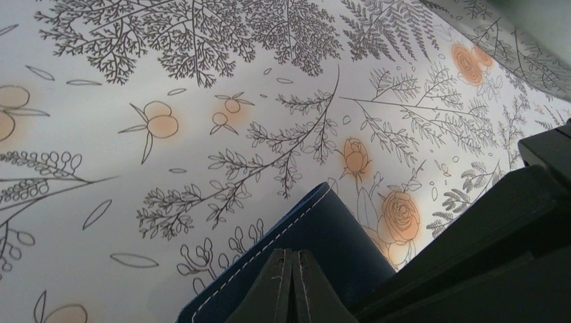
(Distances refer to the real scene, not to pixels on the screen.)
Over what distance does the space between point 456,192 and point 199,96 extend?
162 millimetres

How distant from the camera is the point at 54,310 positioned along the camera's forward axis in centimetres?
7.9

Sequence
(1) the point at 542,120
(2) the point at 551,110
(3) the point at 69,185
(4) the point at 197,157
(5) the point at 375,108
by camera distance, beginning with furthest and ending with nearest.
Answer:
(2) the point at 551,110, (1) the point at 542,120, (5) the point at 375,108, (4) the point at 197,157, (3) the point at 69,185

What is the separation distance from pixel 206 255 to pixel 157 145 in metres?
0.043

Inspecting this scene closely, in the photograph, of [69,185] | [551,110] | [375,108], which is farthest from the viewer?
[551,110]

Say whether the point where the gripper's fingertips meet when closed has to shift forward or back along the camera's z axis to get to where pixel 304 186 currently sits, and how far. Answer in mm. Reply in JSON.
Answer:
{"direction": "forward", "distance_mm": 34}

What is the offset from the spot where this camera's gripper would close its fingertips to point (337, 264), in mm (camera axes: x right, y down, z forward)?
(17, 4, 13)

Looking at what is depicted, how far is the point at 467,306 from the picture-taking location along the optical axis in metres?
0.060

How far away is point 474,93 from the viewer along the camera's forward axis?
23.7 cm

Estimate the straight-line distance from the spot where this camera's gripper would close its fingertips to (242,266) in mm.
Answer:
18

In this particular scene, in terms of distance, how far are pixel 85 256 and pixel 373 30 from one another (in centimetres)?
19.8

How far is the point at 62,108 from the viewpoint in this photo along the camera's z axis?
9.5cm

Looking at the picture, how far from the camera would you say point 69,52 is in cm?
10.1

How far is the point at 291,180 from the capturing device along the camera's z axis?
0.127 metres

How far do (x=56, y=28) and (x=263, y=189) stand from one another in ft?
0.308

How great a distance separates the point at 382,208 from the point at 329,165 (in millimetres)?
36

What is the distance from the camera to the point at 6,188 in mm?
82

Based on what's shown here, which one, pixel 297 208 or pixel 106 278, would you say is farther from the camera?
pixel 297 208

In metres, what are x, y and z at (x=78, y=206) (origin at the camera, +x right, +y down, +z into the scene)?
(-0.064, 0.014, 0.088)

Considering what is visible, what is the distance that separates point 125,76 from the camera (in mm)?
107

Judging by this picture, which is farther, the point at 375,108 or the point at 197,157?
the point at 375,108

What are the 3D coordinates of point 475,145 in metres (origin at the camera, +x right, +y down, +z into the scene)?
(0.137, -0.011, 0.211)

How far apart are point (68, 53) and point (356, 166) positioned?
5.04 inches

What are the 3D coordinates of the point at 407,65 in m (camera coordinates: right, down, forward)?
(0.083, -0.066, 0.201)

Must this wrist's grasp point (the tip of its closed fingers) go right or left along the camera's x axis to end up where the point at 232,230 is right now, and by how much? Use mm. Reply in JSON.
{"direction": "left", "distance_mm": 22}

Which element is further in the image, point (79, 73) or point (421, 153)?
point (421, 153)

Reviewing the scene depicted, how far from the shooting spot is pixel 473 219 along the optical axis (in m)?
0.075
